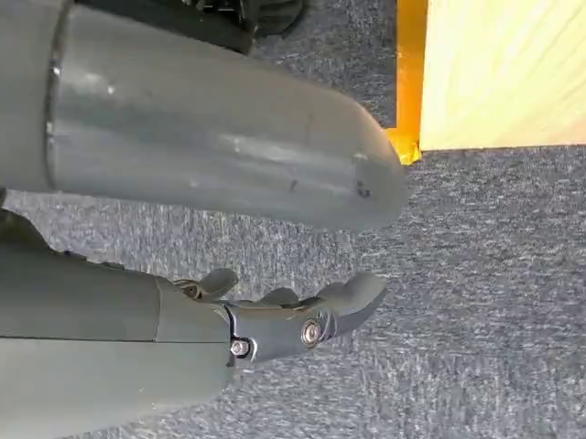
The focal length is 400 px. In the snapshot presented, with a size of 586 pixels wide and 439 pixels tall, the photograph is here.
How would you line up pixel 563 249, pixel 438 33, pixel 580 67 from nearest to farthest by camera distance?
pixel 438 33 < pixel 580 67 < pixel 563 249

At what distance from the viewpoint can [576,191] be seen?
0.567 m

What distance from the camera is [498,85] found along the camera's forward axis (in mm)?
303

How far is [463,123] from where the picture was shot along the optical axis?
0.439 meters

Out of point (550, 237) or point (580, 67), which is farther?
point (550, 237)

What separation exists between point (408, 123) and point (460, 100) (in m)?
0.298

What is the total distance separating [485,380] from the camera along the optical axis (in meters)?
0.605

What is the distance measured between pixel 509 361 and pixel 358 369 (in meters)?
0.226

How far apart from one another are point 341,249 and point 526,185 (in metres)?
0.289

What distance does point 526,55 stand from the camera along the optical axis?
0.812 feet

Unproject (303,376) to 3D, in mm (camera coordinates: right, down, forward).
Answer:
(18, 274, 689)

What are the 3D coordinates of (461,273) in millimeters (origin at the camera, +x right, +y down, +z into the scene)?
(256, 82, 611)

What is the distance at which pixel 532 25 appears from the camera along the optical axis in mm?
209

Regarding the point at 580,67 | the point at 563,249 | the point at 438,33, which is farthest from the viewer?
the point at 563,249

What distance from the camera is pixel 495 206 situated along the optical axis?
1.952 ft

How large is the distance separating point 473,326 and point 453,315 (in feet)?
0.107

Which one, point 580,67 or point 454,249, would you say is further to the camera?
point 454,249

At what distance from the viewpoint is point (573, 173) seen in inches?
22.34

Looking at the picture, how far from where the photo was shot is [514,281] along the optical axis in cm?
59.1

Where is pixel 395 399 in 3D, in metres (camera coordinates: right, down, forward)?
(0.165, 0.292, 0.644)

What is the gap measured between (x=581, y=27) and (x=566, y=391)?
55.9 cm

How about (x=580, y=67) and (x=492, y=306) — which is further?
(x=492, y=306)

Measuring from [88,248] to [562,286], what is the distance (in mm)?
856
